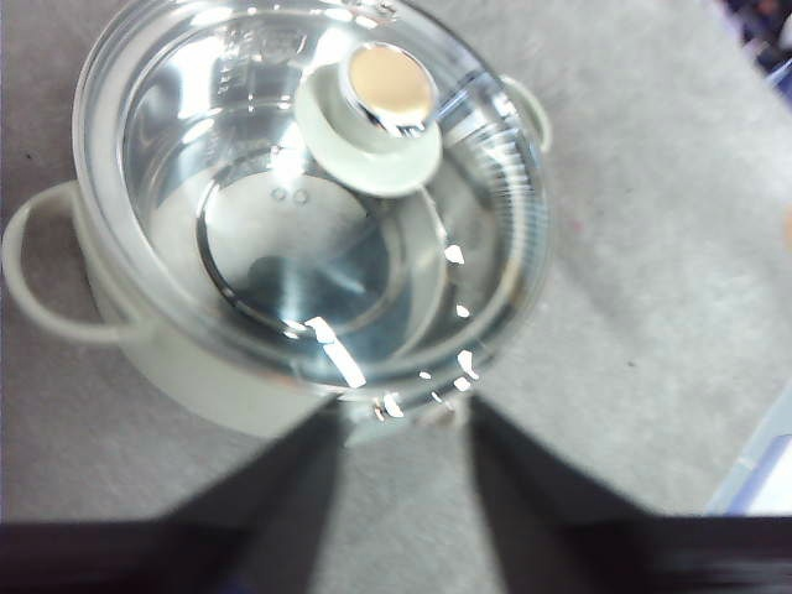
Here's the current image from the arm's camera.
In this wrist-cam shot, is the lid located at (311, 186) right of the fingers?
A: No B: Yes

A

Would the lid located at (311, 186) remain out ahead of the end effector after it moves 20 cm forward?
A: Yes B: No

A

